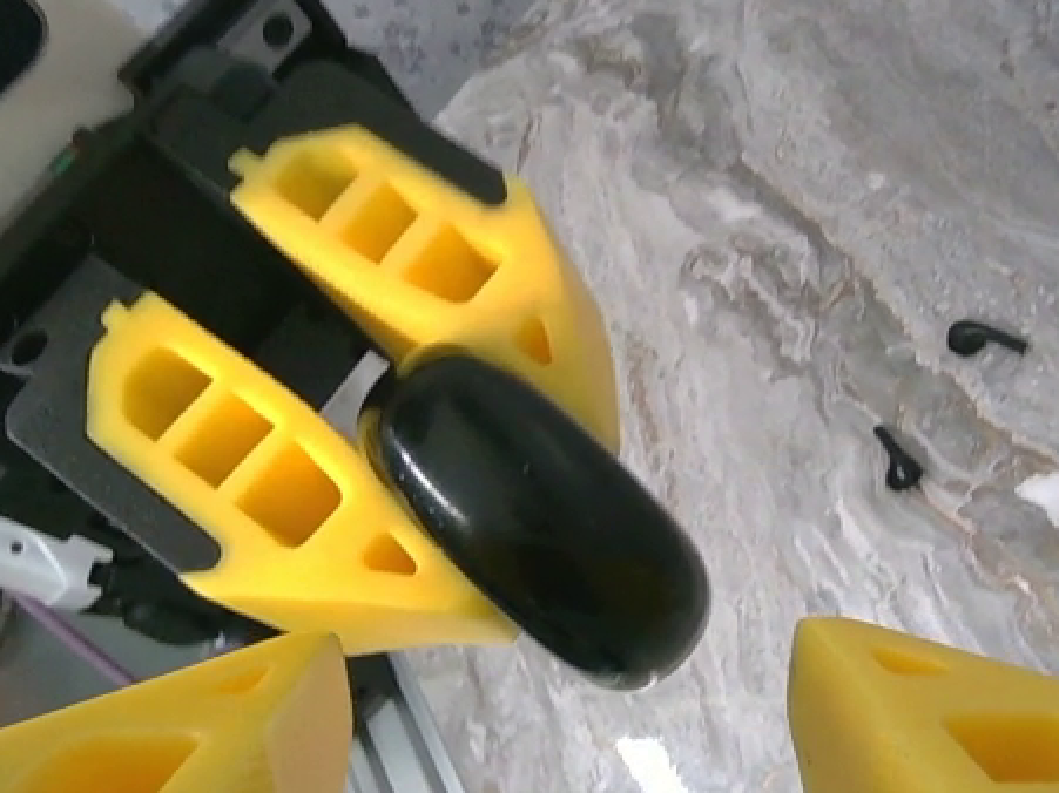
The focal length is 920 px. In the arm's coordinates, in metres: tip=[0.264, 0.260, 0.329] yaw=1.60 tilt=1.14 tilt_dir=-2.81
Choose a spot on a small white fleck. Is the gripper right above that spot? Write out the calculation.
Small white fleck: pixel (1043, 498)
Where the gripper would land: (569, 666)
Error right in the image ≈ 0.025 m
Error up in the image ≈ 0.119 m
Image right, in the arm's axes = (cos(yaw), sin(yaw)) = (cos(1.60), sin(1.60)) = (-0.029, 1.000)
Image up, in the arm's axes = (-sin(yaw), cos(yaw)) = (-1.000, -0.029)
Move = error right × image right + error up × image up = 0.025 × (-0.029, 1.000) + 0.119 × (-1.000, -0.029) = (-0.120, 0.022) m
New position = tip + move = (0.264, 0.260) + (-0.120, 0.022) = (0.144, 0.282) m
Length of the move = √((-0.120)² + 0.022²) = 0.122 m
Lined up (within 0.02 m)? 0.122 ≥ 0.02, so no
